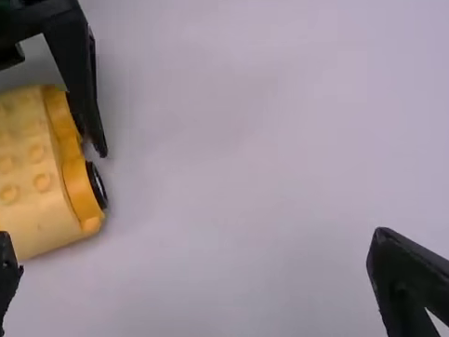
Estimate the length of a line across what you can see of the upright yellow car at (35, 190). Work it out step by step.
Real span ≈ 8.7 cm
Edge pixels: (0, 94), (56, 248)
Span in pixels = √((56 - 0)² + (248 - 94)²) = 164 px
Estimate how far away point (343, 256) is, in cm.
19.4
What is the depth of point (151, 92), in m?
0.24
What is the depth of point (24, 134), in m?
0.18
